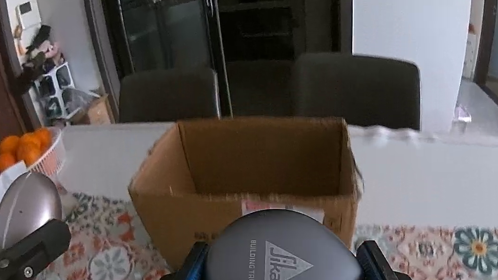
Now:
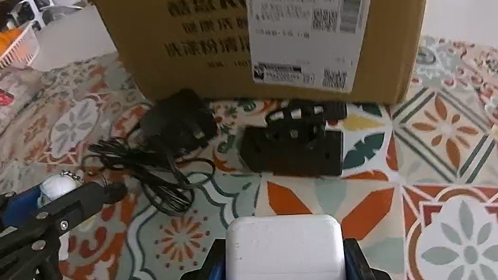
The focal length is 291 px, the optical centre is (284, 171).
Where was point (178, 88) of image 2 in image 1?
hidden
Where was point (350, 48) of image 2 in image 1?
hidden
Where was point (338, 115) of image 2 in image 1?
out of view
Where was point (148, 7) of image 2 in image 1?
[175, 229]
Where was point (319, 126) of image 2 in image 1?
out of view
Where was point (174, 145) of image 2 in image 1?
out of view
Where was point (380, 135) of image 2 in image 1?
out of view
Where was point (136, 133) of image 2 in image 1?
out of view
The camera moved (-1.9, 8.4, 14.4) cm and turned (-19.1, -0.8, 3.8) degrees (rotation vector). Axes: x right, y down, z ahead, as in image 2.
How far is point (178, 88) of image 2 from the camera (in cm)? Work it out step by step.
In image 1: hidden, so can't triangulate
Depth ≈ 23.3 cm
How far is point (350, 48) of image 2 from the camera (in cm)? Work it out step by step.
In image 1: hidden, so can't triangulate
Depth ≈ 17.8 cm
